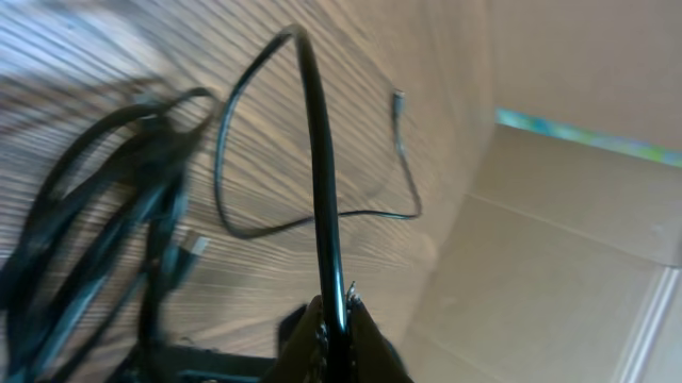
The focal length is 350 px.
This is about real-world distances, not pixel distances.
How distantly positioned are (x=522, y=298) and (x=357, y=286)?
50.3cm

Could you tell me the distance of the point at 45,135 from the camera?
0.151 metres

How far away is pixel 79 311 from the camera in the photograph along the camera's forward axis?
0.622 ft

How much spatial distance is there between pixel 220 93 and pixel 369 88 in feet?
0.585

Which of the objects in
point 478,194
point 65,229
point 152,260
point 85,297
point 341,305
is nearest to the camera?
point 341,305

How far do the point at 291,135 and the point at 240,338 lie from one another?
19.4 cm

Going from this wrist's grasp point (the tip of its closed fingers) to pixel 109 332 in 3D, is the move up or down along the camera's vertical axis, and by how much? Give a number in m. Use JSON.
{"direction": "down", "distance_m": 0.052}

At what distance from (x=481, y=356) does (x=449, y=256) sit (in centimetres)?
24.2

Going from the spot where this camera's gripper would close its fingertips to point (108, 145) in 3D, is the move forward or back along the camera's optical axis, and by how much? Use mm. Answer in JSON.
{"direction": "forward", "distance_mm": 77}

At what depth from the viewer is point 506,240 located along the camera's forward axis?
848 millimetres

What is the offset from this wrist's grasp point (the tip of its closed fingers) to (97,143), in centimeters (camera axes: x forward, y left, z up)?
(7.3, 11.9, 5.8)

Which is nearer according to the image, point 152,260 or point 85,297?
point 85,297

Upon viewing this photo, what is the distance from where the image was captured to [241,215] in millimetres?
266

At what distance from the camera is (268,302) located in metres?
0.338

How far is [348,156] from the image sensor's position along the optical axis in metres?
0.366

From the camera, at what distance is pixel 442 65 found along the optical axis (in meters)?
0.485

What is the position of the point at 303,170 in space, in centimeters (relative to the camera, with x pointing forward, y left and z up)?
(31.0, 3.5, 1.9)

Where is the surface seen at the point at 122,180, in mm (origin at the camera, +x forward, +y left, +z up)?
(184, 118, 6)

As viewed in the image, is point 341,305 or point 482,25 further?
point 482,25

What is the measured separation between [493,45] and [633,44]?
0.207 metres

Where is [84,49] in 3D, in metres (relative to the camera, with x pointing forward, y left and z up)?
(0.151, 0.114, 0.063)

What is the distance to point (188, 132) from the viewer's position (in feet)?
0.677

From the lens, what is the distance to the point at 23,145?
14.6 centimetres

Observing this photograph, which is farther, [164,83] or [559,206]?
[559,206]

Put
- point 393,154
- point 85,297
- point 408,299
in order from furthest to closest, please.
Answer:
point 408,299
point 393,154
point 85,297

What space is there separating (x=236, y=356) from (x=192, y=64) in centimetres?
15.6

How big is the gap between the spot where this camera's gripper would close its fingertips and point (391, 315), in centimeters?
67.6
